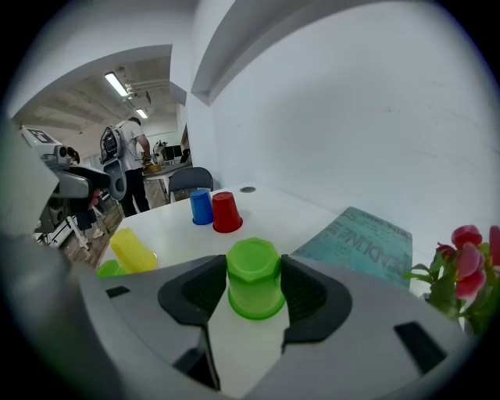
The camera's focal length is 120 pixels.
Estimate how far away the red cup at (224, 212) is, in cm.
26.5
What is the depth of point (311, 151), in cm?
30.8
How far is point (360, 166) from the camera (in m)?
0.211
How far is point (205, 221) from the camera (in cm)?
28.4
